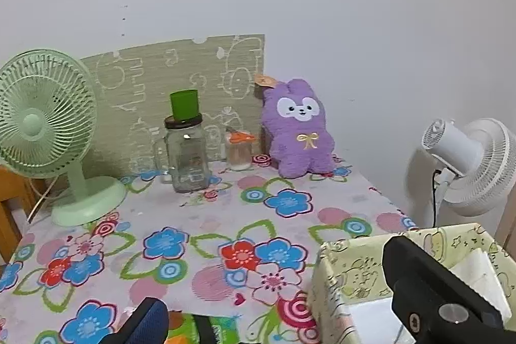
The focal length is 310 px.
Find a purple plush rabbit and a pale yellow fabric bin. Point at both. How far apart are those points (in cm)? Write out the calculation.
Purple plush rabbit: pixel (294, 116), depth ≈ 60.2 cm
Pale yellow fabric bin: pixel (347, 274), depth ≈ 30.1 cm
Gap in the image plane ≈ 25.6 cm
Depth gap = 60.2 − 30.1 = 30.1 cm
Straight-line distance = √(gap in the image plane² + depth gap²) = √(25.6² + 30.1²) = 39.5 cm
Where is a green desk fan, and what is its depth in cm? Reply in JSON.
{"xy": [40, 116], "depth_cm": 32.3}
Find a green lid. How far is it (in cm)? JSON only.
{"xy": [184, 100], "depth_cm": 49.0}
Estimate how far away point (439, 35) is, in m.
0.709
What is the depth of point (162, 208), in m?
0.519
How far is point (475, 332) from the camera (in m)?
0.055
